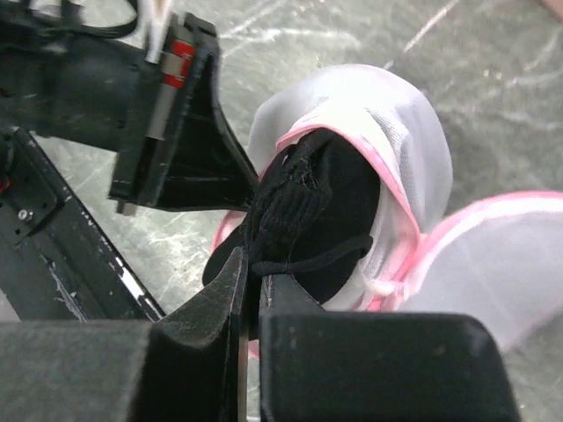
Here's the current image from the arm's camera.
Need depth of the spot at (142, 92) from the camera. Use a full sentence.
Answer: The camera is separated from the spot at (142, 92) by 16.9 centimeters.
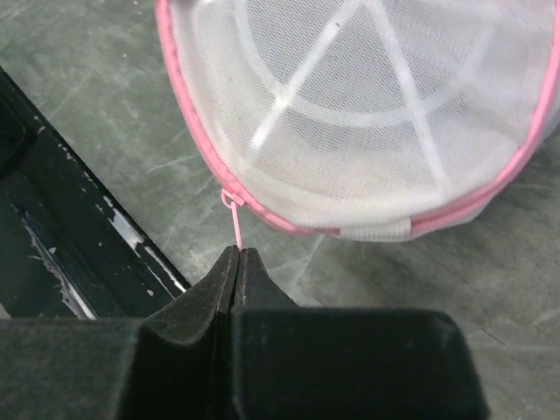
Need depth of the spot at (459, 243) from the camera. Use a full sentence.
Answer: The camera is separated from the spot at (459, 243) by 20.9 centimeters.
